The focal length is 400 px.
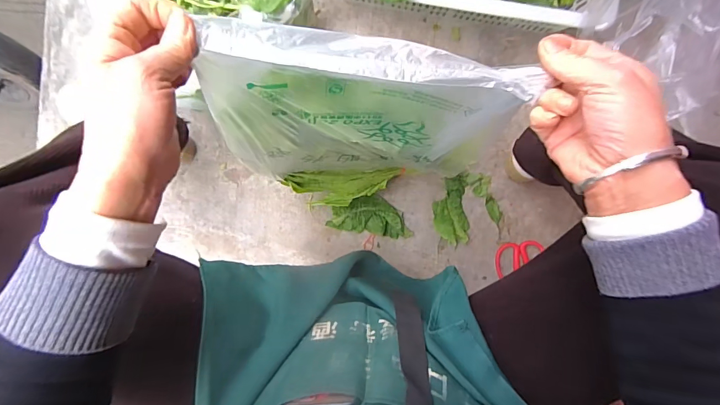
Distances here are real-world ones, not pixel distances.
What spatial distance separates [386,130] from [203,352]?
305 mm

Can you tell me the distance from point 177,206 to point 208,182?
0.07 meters

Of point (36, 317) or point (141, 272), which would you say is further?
point (141, 272)

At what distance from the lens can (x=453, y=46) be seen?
77.7 cm

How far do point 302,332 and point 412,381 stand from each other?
140 millimetres

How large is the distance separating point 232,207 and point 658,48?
2.485 feet

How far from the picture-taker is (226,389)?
1.340 feet

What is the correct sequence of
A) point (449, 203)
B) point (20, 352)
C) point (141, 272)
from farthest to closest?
point (449, 203), point (141, 272), point (20, 352)

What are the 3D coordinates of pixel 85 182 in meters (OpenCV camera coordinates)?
(-0.166, -0.012, 0.244)

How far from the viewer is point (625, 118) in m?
0.24

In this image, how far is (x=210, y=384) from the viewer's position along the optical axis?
1.325ft

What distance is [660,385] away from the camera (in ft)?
0.90

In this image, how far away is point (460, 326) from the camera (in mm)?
388

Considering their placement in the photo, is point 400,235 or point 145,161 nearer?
point 145,161

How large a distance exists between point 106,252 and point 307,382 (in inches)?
8.82

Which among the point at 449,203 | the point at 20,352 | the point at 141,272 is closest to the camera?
the point at 20,352

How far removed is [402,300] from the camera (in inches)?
18.81

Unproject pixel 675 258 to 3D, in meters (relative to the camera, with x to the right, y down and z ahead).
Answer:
(0.198, 0.036, 0.243)

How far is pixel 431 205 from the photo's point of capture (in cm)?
75.0

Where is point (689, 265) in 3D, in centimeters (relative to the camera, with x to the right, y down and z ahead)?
(20.6, 3.9, 24.2)

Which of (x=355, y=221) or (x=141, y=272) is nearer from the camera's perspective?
(x=141, y=272)

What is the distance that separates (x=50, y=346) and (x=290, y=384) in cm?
20.7

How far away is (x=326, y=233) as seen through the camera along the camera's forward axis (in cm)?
76.0
